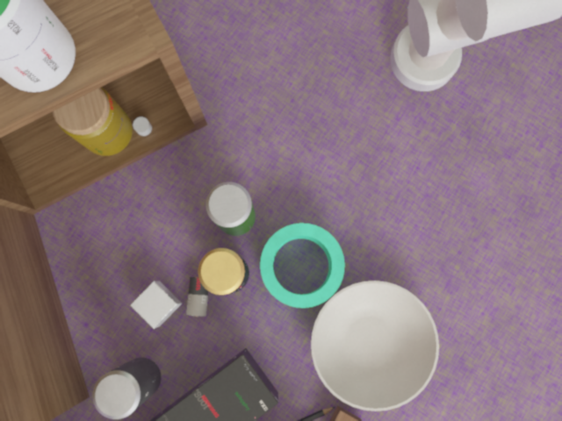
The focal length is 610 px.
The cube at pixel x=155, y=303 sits 78 centimetres from the camera.
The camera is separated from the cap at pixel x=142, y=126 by 82 centimetres.
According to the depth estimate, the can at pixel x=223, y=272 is 70 centimetres from the camera.
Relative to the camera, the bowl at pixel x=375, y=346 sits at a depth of 82 centimetres.
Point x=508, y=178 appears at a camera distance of 85 centimetres.
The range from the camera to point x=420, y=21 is 72 centimetres.
